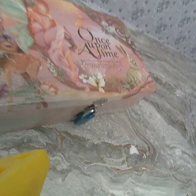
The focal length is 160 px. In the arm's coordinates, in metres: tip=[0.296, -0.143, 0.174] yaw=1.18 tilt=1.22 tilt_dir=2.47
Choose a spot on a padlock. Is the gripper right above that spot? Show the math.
Padlock: pixel (84, 118)
Going straight down, the gripper lands at: (45, 189)
Offset right in the image ≈ 0.018 m
Offset up in the image ≈ 0.090 m
Image right, in the arm's axes = (cos(yaw), sin(yaw)) = (cos(1.18), sin(1.18)) = (0.381, 0.925)
Image up, in the arm's axes = (-sin(yaw), cos(yaw)) = (-0.925, 0.381)
Move = offset right × image right + offset up × image up = 0.018 × (0.381, 0.925) + 0.090 × (-0.925, 0.381) = (-0.076, 0.051) m
Goal = tip + move = (0.296, -0.143) + (-0.076, 0.051) = (0.220, -0.092) m
Distance to move = √((-0.076)² + 0.051²) = 0.092 m
Lined up (within 0.02 m)? 0.092 ≥ 0.02, so no
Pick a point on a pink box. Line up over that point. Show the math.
Pink box: pixel (64, 57)
Going straight down, the gripper lands at: (45, 189)
Offset right in the image ≈ -0.041 m, after correcting for the viewing angle (in raw pixels, the point is right of the landing spot)
Offset up in the image ≈ 0.131 m
Image right, in the arm's axes = (cos(yaw), sin(yaw)) = (cos(1.18), sin(1.18)) = (0.381, 0.925)
Image up, in the arm's axes = (-sin(yaw), cos(yaw)) = (-0.925, 0.381)
Move = offset right × image right + offset up × image up = -0.041 × (0.381, 0.925) + 0.131 × (-0.925, 0.381) = (-0.137, 0.012) m
Goal = tip + move = (0.296, -0.143) + (-0.137, 0.012) = (0.159, -0.131) m
Distance to move = √((-0.137)² + 0.012²) = 0.138 m
Lined up already (within 0.02 m)? 0.138 ≥ 0.02, so no
